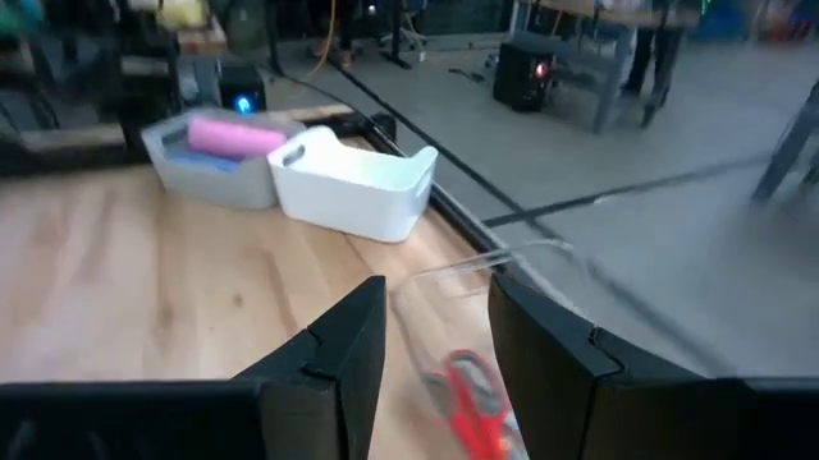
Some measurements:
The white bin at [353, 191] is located 39.4 centimetres from the end effector's fingertips.
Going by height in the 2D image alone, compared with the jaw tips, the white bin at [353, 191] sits higher.
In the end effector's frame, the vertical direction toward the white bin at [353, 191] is down.
